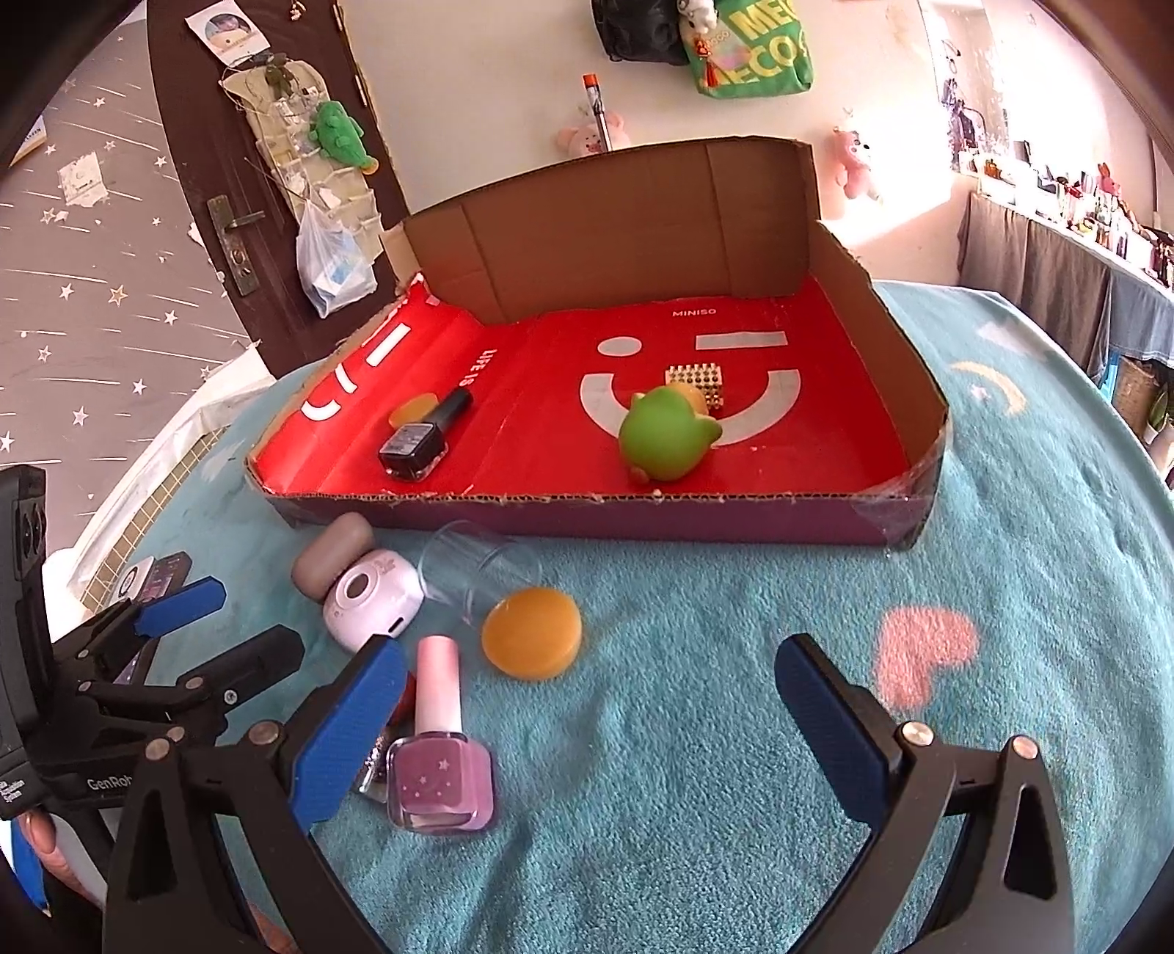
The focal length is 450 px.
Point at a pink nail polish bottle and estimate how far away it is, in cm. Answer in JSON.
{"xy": [439, 749], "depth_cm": 12.9}
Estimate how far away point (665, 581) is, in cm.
17.7
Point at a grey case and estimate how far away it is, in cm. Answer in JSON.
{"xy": [332, 552], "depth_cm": 18.5}
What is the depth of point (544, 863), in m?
0.11
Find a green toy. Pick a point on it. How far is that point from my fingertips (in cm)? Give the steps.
Where the fingertips would meet: pixel (592, 634), depth: about 12.9 cm
Green toy: pixel (665, 434), depth: about 19.2 cm
Forward = object depth - fingertip depth = 19.2 - 12.9 = 6.3 cm
Right of the fingertips: about 3.2 cm
Down from the fingertips: about -7.0 cm
Straight-line distance = sqrt(forward^2 + right^2 + down^2) = sqrt(6.3^2 + 3.2^2 + (-7.0)^2) = 9.9 cm
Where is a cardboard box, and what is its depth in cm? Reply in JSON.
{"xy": [910, 507], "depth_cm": 12.7}
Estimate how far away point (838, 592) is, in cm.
15.3
